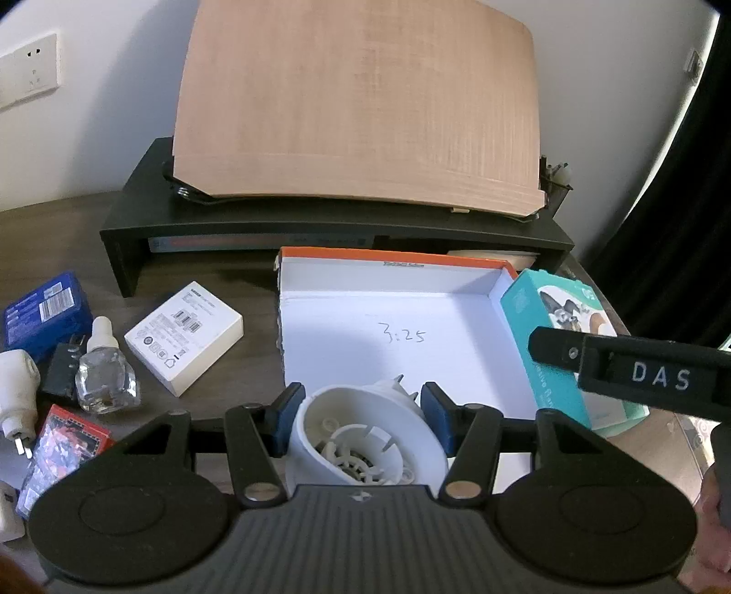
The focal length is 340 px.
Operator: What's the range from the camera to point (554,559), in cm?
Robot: Approximately 3.7 cm.
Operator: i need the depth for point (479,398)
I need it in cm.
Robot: Point (479,398) sits about 27.0 cm away.
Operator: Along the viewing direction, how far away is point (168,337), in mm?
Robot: Estimated at 215 mm.
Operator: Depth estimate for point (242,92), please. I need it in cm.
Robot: I'd estimate 23.0 cm.
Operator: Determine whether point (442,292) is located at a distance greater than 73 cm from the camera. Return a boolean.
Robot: False
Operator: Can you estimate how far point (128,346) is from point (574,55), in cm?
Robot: It comes to 70.7 cm.
